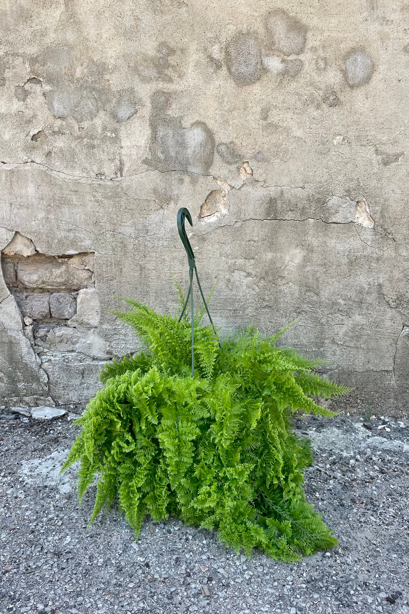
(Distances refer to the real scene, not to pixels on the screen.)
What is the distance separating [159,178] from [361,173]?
145 cm

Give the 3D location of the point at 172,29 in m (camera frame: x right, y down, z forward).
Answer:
(-0.22, -1.93, 2.95)

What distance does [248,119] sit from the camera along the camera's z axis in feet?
9.89

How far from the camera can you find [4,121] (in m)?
3.09

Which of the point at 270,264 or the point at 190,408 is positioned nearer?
the point at 190,408

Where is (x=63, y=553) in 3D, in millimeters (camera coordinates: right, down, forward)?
(-659, 1150, 1983)

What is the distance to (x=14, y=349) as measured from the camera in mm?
3320

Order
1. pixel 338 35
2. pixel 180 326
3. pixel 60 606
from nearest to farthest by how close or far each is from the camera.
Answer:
pixel 60 606
pixel 180 326
pixel 338 35

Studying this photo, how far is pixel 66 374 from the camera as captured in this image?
3.38 meters

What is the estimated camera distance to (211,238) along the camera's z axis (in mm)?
3137

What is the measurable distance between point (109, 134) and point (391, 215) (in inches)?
83.4

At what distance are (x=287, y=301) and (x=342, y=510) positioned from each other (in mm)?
1460

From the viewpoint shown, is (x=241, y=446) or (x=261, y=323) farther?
(x=261, y=323)

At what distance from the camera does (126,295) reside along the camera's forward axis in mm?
3232

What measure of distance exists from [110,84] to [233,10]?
99 centimetres

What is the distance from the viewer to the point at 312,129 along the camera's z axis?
3.01 metres

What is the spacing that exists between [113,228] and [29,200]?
0.65m

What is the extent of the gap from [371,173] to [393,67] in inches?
27.8

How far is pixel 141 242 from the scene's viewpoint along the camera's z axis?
10.4ft

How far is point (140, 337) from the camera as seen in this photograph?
2471mm

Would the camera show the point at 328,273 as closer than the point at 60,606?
No

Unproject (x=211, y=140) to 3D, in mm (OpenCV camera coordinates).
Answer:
(53, -1191, 3041)

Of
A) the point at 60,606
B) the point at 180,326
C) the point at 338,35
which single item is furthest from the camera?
the point at 338,35
